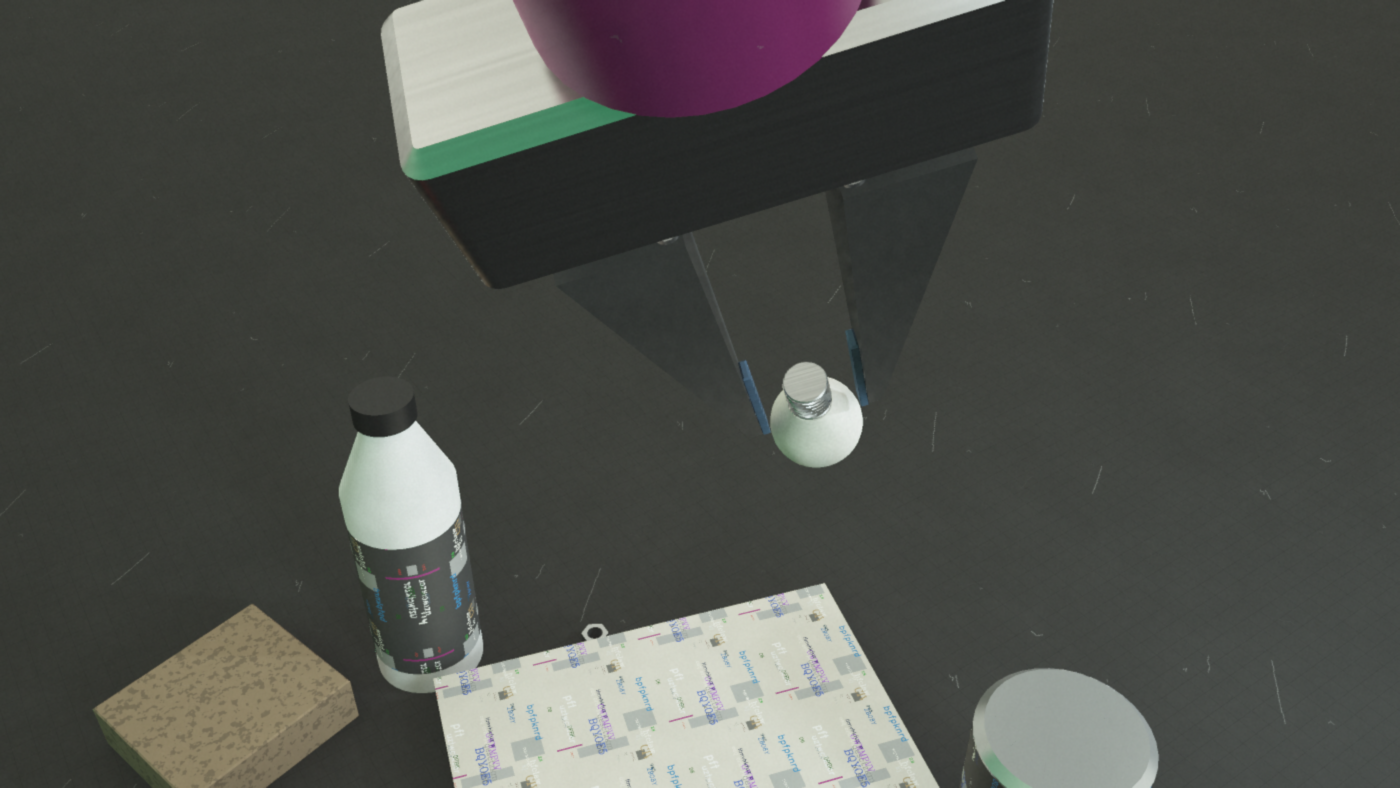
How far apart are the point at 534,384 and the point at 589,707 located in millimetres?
313

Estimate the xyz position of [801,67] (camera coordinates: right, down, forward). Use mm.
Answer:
(14, -45, 172)

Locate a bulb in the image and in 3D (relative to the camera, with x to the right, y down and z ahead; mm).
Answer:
(815, 417), at (30, 6, 327)

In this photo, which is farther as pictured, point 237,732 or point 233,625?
point 233,625

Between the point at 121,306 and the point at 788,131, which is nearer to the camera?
the point at 788,131

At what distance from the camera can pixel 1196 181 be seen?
1.129 metres

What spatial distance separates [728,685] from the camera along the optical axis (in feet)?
2.092

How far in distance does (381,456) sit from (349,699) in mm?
144

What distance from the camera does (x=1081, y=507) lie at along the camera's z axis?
0.782 m

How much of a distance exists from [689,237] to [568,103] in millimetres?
69

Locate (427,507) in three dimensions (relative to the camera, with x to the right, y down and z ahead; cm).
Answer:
(-13.0, 5.4, 59.7)

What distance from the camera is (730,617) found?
2.214ft

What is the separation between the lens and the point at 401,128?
0.189 m

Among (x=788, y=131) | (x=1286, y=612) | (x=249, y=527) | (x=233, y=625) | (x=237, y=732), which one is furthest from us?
(x=249, y=527)

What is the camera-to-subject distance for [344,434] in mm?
841

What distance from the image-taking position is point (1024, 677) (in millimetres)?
533

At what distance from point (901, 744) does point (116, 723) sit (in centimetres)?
38.5

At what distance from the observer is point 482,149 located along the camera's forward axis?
18.5 centimetres
